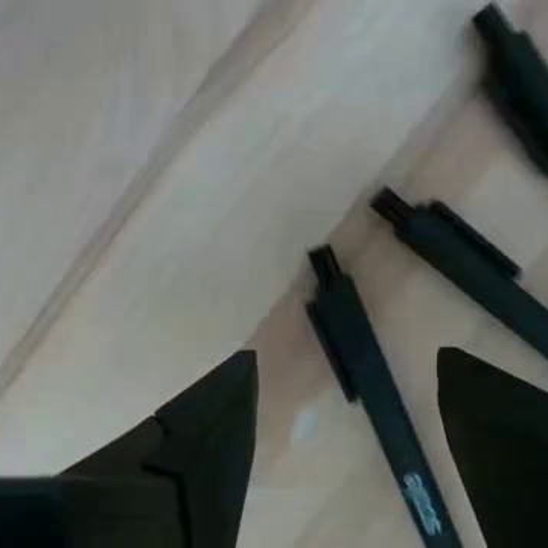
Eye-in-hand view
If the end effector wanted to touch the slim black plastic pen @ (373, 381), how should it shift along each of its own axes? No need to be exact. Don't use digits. Right: nine millimetres, down: twelve millimetres, forward: thirteen millimetres.
